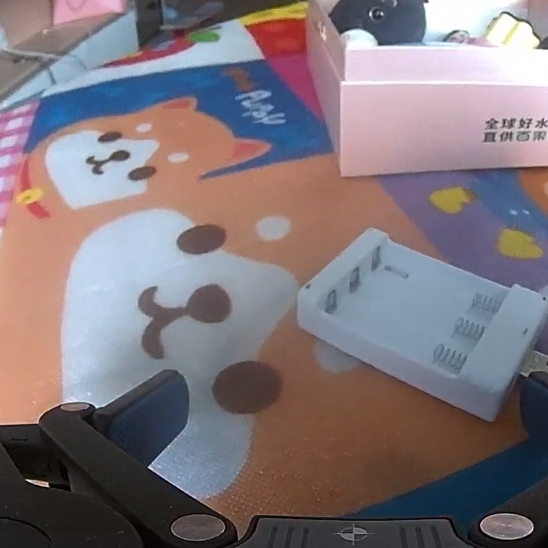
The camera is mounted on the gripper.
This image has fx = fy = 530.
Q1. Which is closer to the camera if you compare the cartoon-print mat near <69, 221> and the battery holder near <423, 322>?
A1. The battery holder

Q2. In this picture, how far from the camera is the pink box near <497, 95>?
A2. 24.7 centimeters

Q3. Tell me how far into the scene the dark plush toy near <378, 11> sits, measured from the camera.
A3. 32.0 centimeters

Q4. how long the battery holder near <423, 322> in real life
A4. 7.4 centimeters

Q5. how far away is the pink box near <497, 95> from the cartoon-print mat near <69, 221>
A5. 22.5 centimeters

